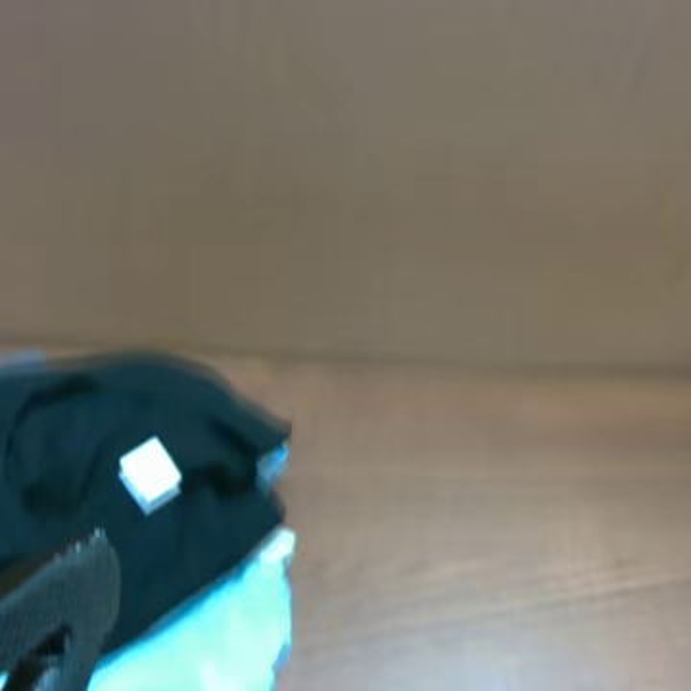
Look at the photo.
Along the gripper's pointing direction, would the black garment seen at (14, 482) lie beyond a 44 centimetres advance?
A: Yes
B: No
B
Operator check: the black garment seen at (14, 482) left or right of TCP?
A: left
B: right
A
